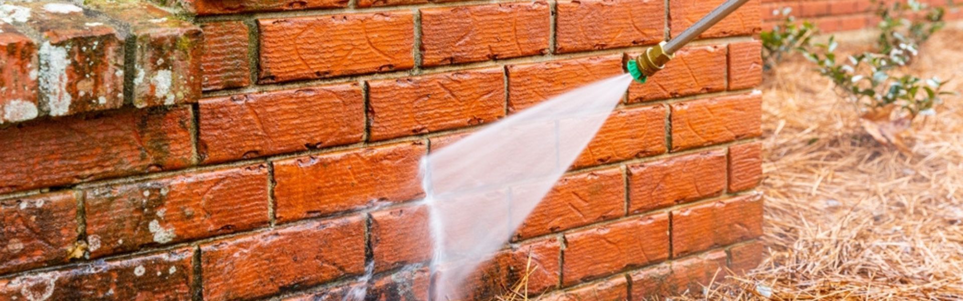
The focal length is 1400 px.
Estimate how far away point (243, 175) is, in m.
1.534
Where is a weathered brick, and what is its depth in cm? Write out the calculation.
Position in the image: (176, 208)
Endpoints: (88, 224), (267, 193)
Span in pixels = sqrt((267 - 88)^2 + (224 - 193)^2) = 182 px
Actual span ≈ 19.5 cm
Depth = focal length * actual span / span in pixels = 1400 * 19.5 / 182 = 150.0 cm
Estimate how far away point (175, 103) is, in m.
1.458
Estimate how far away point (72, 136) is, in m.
1.427
